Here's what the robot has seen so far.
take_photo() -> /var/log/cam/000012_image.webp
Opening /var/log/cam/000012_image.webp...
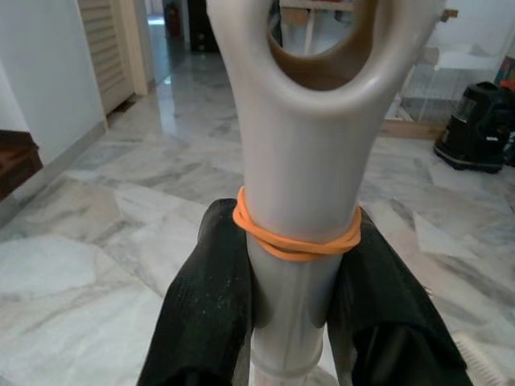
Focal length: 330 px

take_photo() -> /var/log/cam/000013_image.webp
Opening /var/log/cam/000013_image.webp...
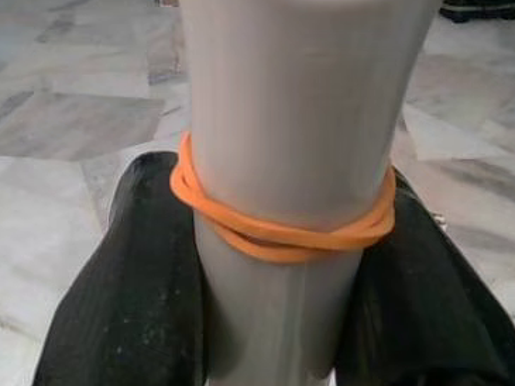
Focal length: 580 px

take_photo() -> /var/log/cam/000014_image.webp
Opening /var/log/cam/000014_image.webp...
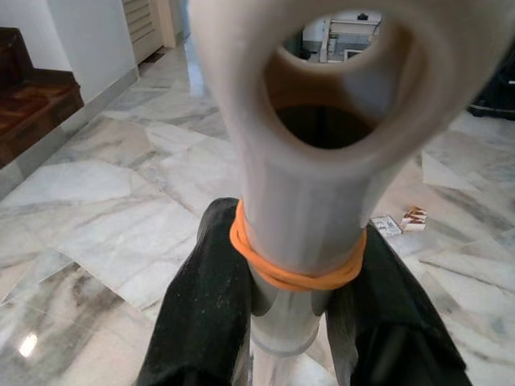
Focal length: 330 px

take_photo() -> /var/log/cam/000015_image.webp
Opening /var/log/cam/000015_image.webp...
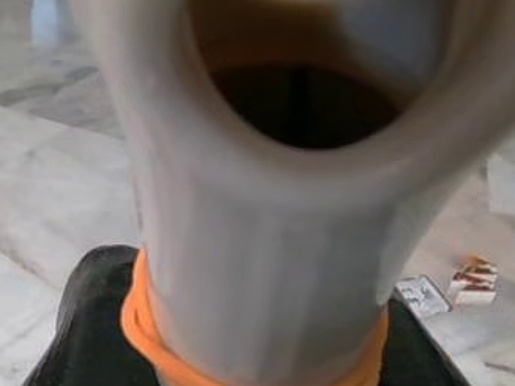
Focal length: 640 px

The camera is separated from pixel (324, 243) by 7.7 centimetres.
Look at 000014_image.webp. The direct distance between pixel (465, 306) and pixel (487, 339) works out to 9.0 centimetres.
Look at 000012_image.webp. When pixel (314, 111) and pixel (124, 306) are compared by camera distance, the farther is pixel (124, 306).
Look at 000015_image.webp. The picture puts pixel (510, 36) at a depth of 6.8 centimetres.
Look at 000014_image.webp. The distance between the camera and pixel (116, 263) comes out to 98.8 centimetres.
